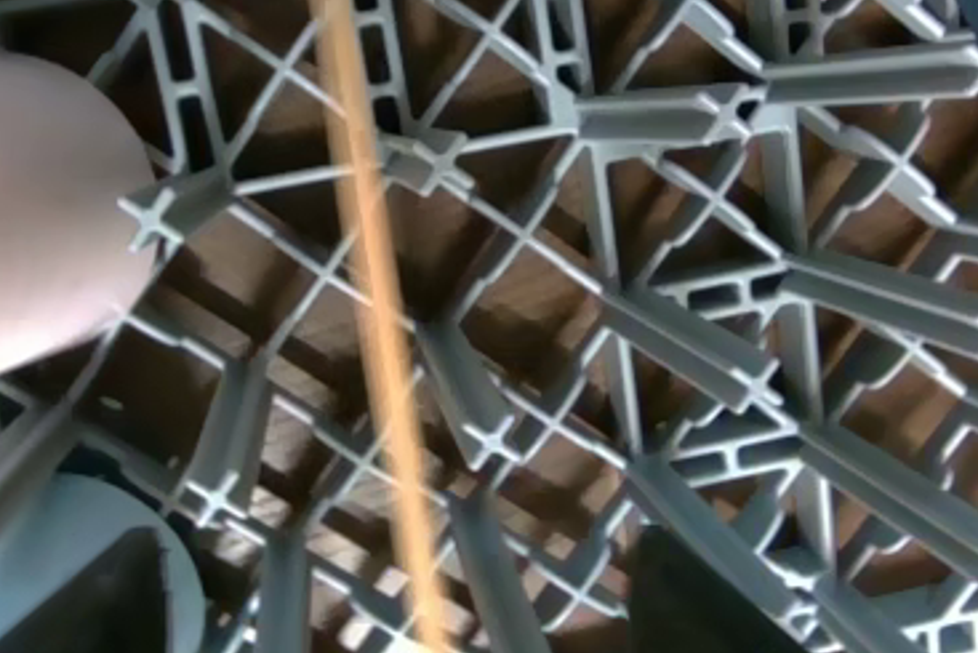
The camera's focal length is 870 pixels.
Q1. With depth held fixed, what translation aligns the gripper with the stick in cm? Roughly is fine.
A1. left by 2 centimetres; up by 4 centimetres

Q2. How far ahead of your fingertips is the stick, counting only the way the gripper faces in cm? Roughly is fine.
A2. 15 centimetres

